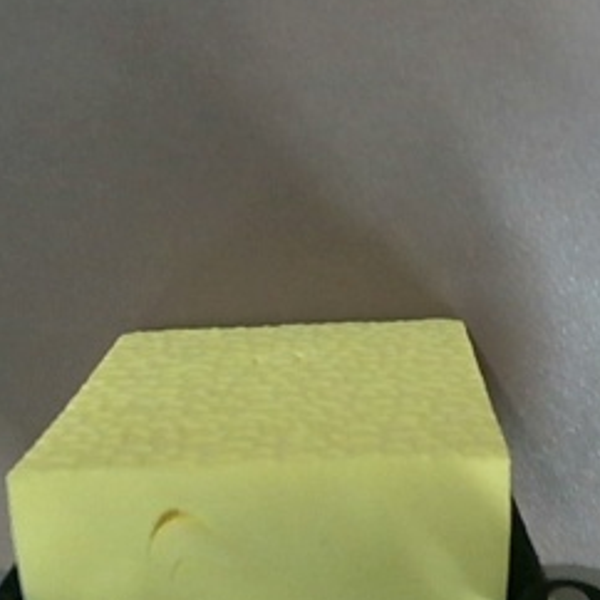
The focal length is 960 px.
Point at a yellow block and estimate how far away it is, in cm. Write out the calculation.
Location: (261, 516)
Endpoints: (15, 551), (506, 533)
Size in the image = sqrt((506 - 15)**2 + (551 - 533)**2) = 491 px
Physical size ~ 5.8 cm
Depth = focal length * physical size / size in the image = 960 * 5.8 / 491 = 11.3 cm
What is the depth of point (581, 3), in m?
0.162
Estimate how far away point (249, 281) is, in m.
0.168
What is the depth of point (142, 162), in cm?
16.6
